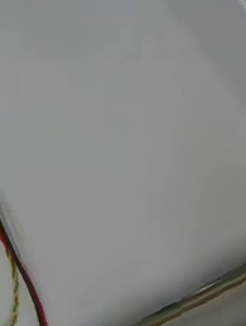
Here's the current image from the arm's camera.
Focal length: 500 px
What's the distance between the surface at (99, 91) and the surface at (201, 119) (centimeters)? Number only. 4.5
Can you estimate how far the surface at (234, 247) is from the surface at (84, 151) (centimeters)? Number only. 8.4
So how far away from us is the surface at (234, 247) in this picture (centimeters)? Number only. 23.5
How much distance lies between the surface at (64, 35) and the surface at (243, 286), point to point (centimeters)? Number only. 14.0
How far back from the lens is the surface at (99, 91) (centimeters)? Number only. 21.4
